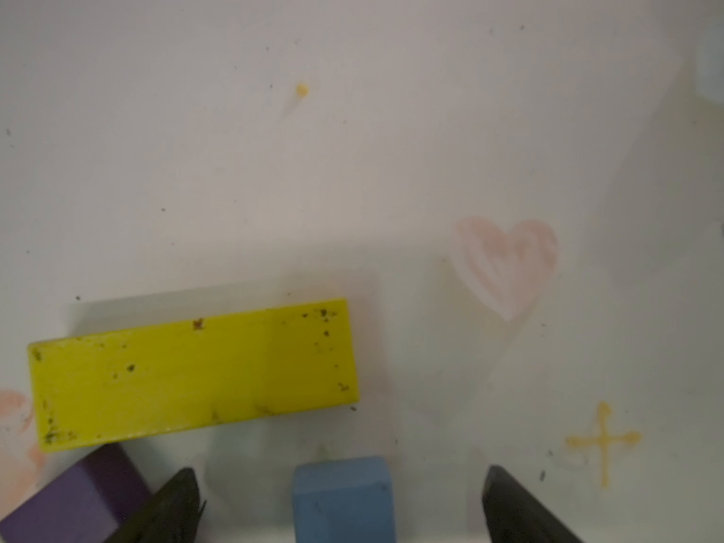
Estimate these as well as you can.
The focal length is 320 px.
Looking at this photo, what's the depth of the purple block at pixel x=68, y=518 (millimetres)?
The depth is 87 mm.
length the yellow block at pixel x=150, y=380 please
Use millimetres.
87 mm or so.
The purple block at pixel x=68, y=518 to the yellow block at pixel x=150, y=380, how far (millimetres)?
roughly 42 mm
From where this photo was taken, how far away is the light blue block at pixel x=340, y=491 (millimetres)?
92 mm from the camera.
